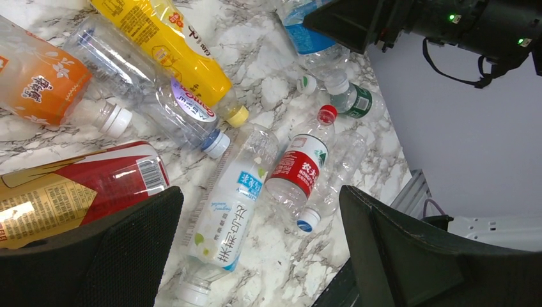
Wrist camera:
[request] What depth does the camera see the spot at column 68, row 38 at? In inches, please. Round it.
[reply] 10
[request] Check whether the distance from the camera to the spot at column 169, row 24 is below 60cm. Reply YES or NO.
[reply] YES
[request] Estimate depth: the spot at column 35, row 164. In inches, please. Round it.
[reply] 10
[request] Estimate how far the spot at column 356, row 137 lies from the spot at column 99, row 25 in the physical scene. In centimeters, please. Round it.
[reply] 45
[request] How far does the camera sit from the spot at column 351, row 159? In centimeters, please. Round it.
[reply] 54
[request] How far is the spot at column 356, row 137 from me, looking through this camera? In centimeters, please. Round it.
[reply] 55
